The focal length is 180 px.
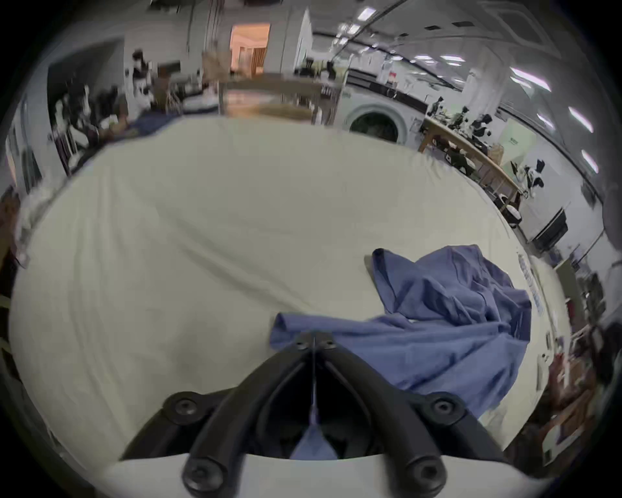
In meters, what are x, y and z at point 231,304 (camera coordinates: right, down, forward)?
(-0.086, 0.059, 0.181)

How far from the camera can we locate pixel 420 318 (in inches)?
7.84

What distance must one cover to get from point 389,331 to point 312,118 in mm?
1511

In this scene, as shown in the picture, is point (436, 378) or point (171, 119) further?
point (171, 119)

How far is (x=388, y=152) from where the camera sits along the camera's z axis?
586mm

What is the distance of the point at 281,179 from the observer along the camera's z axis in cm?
33.6

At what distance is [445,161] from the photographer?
310.8 cm

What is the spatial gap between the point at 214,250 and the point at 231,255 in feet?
0.082

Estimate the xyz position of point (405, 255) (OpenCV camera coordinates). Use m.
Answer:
(0.156, 0.010, 0.279)

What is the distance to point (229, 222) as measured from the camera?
0.809 feet

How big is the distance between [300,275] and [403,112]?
1262 mm

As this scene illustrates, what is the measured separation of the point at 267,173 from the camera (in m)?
0.339

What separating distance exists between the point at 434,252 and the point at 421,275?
3.74 inches

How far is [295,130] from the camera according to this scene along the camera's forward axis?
0.544 m

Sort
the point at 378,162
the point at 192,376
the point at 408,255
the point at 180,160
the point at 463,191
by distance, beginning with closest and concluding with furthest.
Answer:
1. the point at 192,376
2. the point at 408,255
3. the point at 180,160
4. the point at 378,162
5. the point at 463,191

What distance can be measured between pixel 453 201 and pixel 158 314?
74.3 cm

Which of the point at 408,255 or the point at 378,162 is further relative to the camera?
the point at 378,162

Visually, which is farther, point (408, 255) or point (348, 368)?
point (408, 255)

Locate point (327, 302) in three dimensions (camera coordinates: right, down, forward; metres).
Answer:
(0.018, 0.061, 0.207)

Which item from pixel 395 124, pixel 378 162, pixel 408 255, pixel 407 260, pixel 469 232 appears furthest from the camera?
pixel 395 124

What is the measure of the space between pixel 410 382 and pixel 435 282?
0.133 metres

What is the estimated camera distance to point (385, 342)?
15.6 centimetres

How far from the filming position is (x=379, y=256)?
24.0cm
